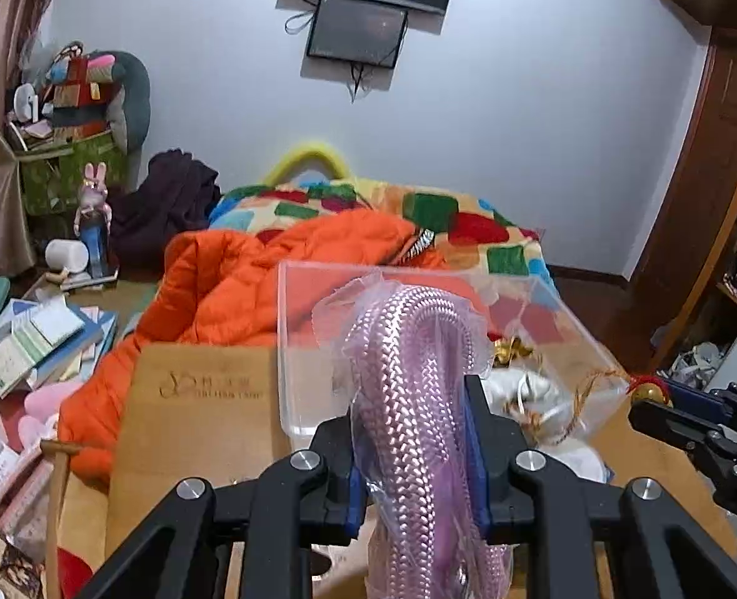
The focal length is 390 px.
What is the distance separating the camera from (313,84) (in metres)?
1.54

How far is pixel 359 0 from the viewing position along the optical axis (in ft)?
4.19

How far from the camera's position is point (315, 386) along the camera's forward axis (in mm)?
302

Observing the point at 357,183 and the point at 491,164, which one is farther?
the point at 491,164

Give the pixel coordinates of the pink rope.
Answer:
[420, 449]

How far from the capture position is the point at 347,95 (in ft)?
5.20

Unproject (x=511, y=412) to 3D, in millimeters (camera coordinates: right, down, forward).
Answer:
(86, 70, 217)

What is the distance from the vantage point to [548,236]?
2120 mm

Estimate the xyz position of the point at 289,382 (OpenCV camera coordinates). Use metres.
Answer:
(-0.045, 0.046, 0.209)

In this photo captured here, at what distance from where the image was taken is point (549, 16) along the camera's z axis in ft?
4.51

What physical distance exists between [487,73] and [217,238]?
1.66m

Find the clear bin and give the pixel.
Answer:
[307,336]

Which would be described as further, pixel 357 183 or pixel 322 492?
pixel 357 183

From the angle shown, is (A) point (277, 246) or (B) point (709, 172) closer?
(A) point (277, 246)

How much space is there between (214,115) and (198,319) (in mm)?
1549

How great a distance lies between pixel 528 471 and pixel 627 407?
1.224 feet

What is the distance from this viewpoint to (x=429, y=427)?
0.264 ft

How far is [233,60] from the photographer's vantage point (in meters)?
1.42

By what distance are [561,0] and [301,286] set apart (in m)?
2.06
